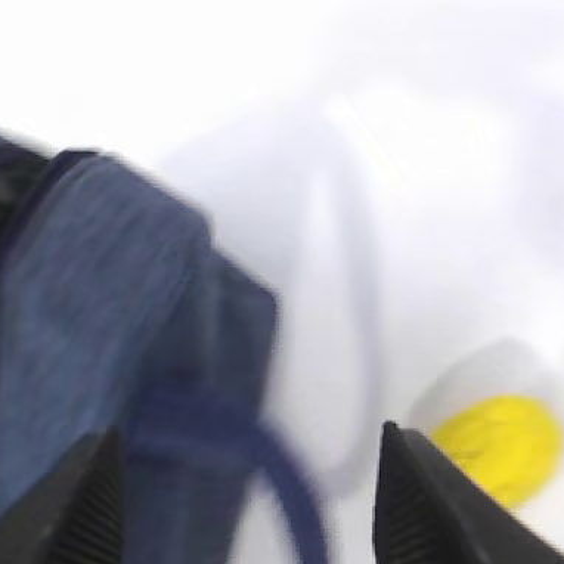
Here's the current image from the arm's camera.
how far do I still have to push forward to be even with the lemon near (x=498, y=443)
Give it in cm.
15.8 cm
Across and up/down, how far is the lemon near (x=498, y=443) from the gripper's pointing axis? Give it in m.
0.110 m to the right; 0.099 m down
